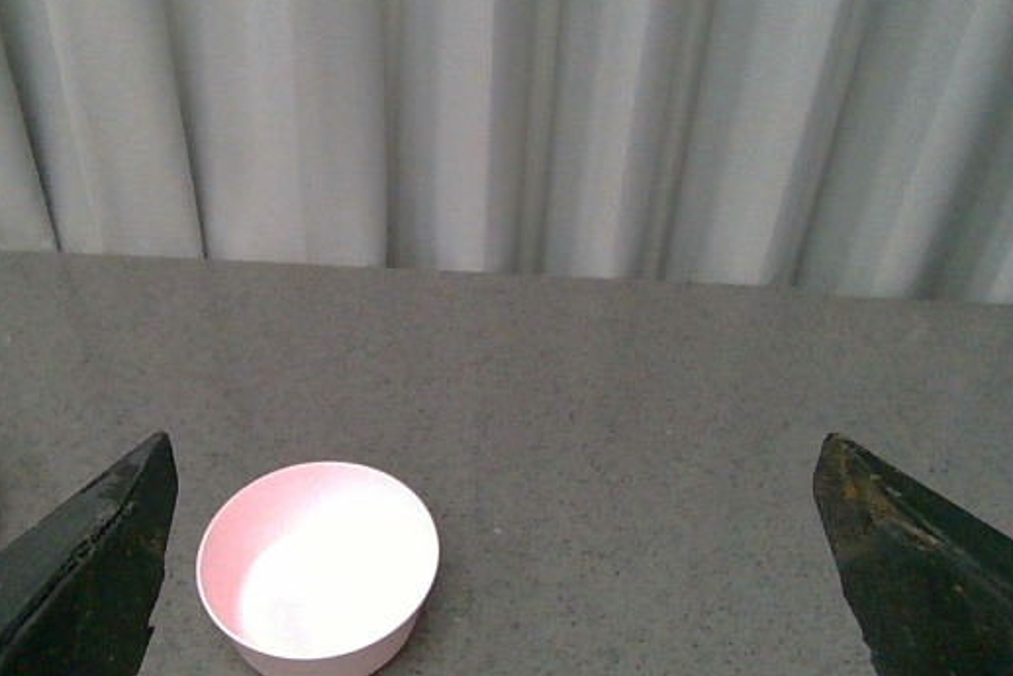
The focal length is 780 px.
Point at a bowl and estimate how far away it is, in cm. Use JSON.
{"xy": [318, 561], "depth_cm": 44.5}
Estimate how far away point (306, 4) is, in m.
0.610
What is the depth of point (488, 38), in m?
0.624
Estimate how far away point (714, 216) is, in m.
0.729
